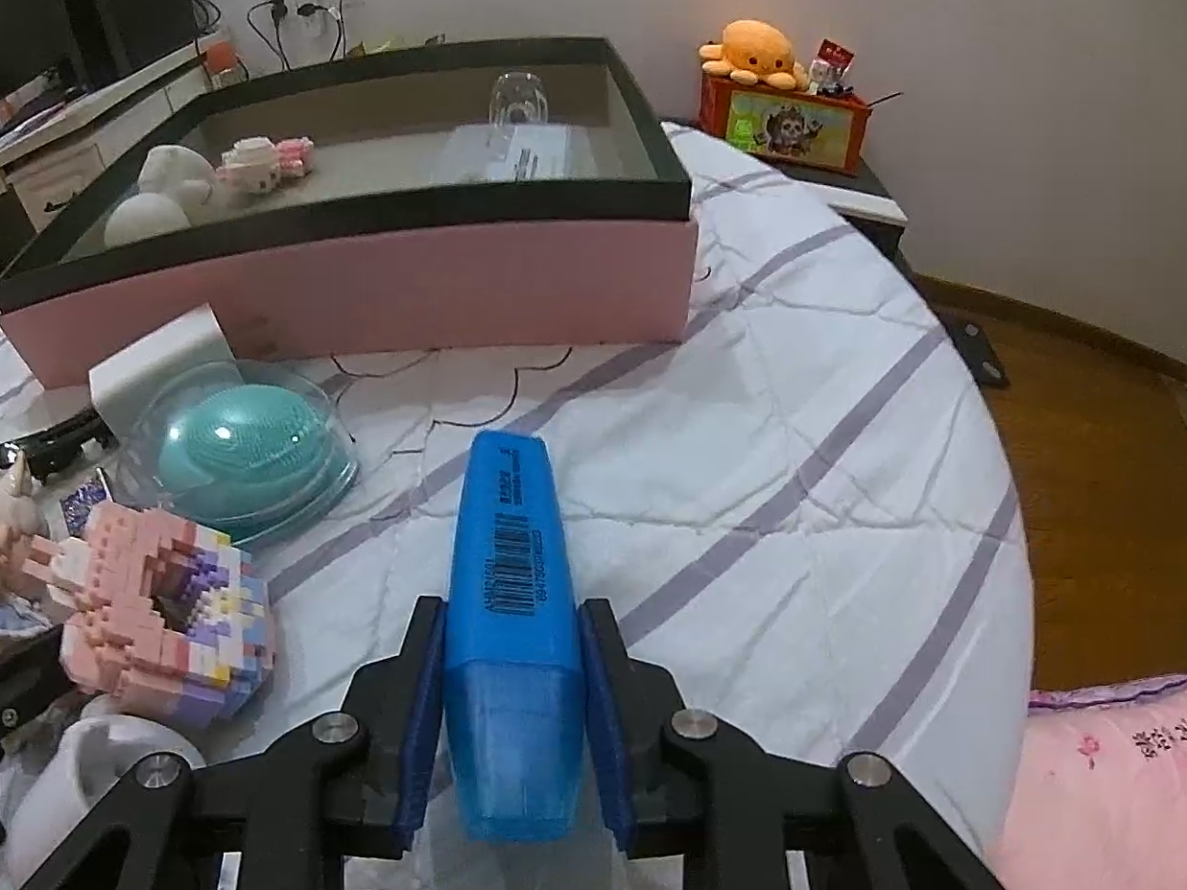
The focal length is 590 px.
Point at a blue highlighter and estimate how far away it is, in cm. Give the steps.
Location: (516, 599)
Endpoints: (444, 637), (580, 637)
Apparent size = 580 − 444 = 136 px
Real size ≈ 2.6 cm
Depth = focal length × real size / apparent size = 590 × 2.6 / 136 = 11.3 cm
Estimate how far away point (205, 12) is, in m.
0.947
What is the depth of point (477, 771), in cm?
9.1
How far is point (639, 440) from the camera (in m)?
0.163
